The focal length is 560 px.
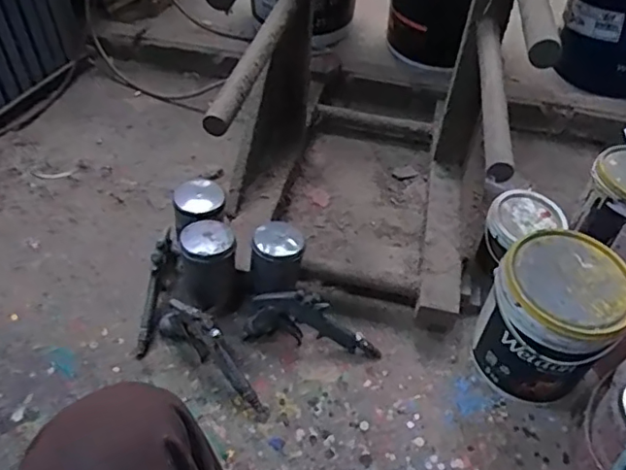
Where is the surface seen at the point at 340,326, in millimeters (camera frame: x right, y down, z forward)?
(42, 142, 871)

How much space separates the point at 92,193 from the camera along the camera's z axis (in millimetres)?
1099

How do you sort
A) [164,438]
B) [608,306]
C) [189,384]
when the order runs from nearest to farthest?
[164,438] < [608,306] < [189,384]

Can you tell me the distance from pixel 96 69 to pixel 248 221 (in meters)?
0.721

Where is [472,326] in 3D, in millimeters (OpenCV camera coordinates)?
(269, 155, 944)

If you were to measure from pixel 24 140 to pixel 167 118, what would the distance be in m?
0.290

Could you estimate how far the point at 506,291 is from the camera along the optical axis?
2.477ft

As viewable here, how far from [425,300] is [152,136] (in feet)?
2.326

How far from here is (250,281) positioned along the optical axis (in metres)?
0.913

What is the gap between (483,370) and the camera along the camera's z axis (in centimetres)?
87.9

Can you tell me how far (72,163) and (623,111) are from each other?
4.033ft

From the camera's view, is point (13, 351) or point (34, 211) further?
point (34, 211)

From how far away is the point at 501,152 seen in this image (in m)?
0.651

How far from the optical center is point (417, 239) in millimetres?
1055

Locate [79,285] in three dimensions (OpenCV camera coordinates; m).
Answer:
(-0.387, 0.084, 0.952)

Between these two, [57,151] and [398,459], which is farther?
[57,151]

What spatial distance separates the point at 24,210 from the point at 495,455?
35.90 inches

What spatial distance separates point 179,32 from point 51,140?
455 millimetres

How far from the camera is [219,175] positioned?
1134 mm

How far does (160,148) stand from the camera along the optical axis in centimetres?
121.5

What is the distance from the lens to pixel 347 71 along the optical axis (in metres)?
1.351

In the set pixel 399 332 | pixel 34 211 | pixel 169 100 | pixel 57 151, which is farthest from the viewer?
pixel 169 100

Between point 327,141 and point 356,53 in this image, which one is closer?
point 327,141
